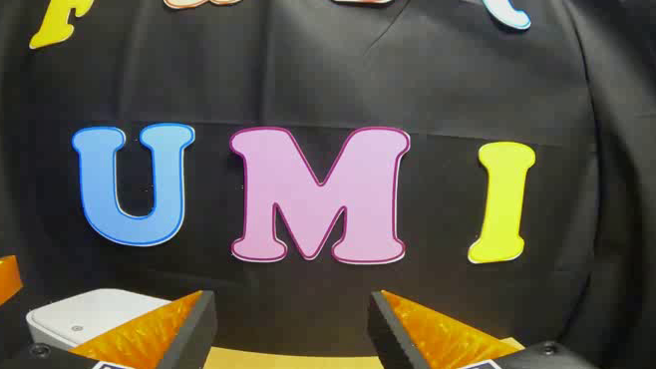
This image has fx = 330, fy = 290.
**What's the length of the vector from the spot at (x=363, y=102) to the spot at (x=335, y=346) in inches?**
28.7 in

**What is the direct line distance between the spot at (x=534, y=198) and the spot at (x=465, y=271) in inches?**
12.5 in

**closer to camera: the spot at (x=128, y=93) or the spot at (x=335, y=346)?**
the spot at (x=128, y=93)

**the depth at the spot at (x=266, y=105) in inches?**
28.0 in

